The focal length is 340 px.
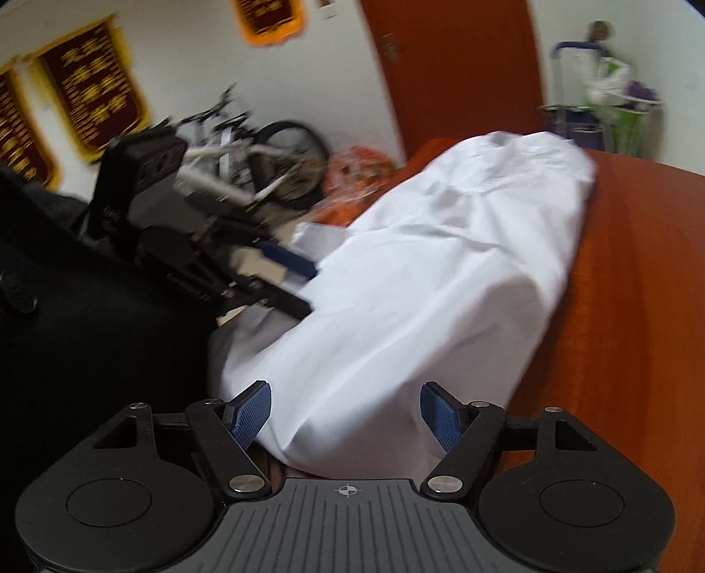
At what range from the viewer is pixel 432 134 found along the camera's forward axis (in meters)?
1.931

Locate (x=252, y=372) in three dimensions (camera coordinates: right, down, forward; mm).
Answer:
(-71, 60, 225)

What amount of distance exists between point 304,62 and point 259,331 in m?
2.336

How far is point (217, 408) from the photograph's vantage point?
90mm

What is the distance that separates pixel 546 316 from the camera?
0.216 meters

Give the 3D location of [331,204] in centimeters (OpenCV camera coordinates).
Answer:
(-12.7, -50.0, 201.8)

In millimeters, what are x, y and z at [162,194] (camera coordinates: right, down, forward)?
(-156, -78, 240)

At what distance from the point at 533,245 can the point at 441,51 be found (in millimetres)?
1817

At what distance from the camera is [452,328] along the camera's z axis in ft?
0.606

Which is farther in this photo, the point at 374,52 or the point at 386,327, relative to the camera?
the point at 374,52

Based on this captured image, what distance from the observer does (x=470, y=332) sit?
189 millimetres

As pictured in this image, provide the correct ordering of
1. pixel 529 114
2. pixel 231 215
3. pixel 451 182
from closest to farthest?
pixel 231 215
pixel 451 182
pixel 529 114

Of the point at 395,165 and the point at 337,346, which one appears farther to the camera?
the point at 395,165

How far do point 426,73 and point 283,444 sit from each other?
204.6 cm

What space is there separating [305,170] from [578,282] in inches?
90.30

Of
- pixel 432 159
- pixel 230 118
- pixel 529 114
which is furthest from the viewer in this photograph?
pixel 230 118

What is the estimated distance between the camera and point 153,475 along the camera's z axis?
0.048 meters

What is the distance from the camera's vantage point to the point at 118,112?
1662 millimetres

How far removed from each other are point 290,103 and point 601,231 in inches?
98.02

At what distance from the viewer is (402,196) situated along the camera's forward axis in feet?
1.277

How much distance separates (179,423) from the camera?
0.077 meters

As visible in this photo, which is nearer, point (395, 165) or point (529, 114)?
point (529, 114)

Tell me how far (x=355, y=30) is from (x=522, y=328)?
2146 mm
